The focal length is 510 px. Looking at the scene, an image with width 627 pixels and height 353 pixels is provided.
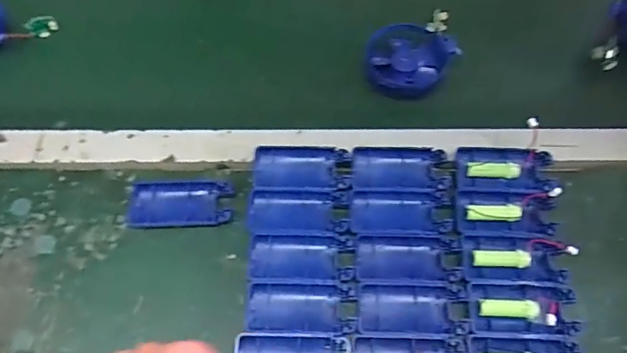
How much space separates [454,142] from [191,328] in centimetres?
30.3

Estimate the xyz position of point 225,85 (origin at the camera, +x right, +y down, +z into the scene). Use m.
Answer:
(-0.129, -0.133, 0.742)

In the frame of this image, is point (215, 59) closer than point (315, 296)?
No

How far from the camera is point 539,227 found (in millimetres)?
479

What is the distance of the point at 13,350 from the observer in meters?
0.43

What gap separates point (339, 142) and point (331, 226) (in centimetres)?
8.7

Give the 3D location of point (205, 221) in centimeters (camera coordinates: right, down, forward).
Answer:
(-10.2, 4.2, 48.1)

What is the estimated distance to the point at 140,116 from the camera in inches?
28.85

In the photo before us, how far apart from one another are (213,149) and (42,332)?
223mm

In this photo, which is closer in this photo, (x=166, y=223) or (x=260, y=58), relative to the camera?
(x=166, y=223)

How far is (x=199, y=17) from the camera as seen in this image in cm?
74.3

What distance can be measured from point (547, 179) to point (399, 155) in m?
0.15

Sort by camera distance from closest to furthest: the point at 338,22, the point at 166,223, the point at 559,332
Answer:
the point at 559,332 → the point at 166,223 → the point at 338,22

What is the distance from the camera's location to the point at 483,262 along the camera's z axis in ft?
1.50

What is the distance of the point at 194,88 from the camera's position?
746 millimetres

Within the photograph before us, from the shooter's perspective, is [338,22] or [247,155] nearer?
[247,155]

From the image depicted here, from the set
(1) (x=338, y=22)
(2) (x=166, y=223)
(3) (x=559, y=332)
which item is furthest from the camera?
(1) (x=338, y=22)

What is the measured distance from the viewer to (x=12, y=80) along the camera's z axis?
0.70 meters

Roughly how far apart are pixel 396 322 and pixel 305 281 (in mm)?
86

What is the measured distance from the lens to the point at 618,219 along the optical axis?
0.48 metres

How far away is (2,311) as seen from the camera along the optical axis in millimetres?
446

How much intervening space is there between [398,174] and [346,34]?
273 millimetres

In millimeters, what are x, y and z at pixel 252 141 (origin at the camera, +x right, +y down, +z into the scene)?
(-61, -36, 516)
